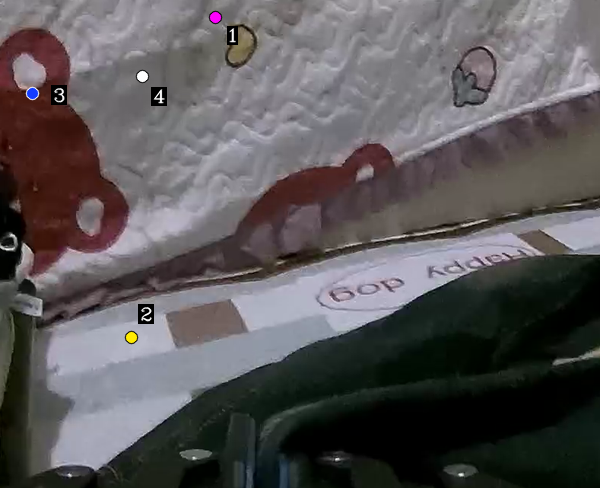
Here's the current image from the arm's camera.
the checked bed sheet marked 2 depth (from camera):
0.523 metres
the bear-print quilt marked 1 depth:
0.533 metres
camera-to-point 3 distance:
0.493 metres
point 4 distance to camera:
0.526 metres
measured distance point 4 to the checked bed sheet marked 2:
0.252 metres
